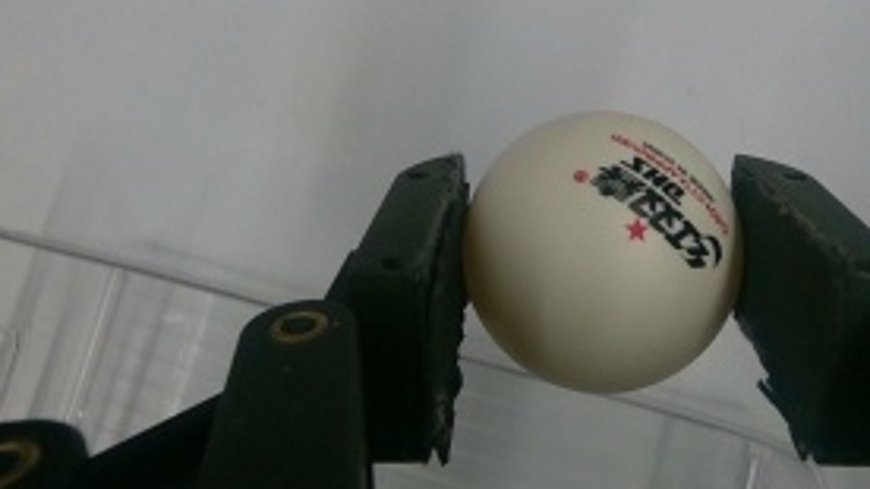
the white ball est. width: 3.2 centimetres
